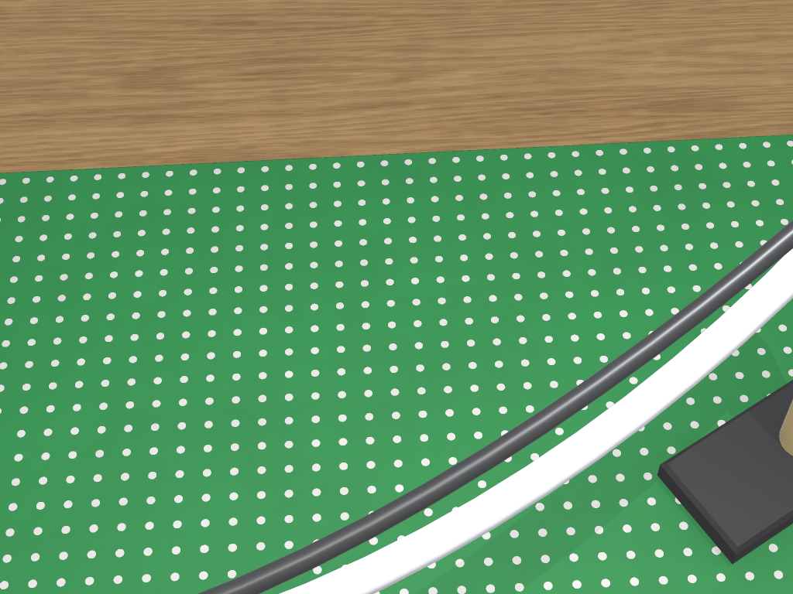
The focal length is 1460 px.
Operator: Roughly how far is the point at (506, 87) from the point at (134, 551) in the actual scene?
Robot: approx. 1166mm
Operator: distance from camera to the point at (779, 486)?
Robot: approx. 666mm
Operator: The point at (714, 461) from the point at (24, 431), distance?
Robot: approx. 329mm
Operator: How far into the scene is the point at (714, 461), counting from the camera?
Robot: approx. 674mm
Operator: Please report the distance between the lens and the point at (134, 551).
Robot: approx. 673mm
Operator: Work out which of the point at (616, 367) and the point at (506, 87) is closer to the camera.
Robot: the point at (616, 367)
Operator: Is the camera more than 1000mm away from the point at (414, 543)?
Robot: no
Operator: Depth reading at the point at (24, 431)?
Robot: approx. 709mm
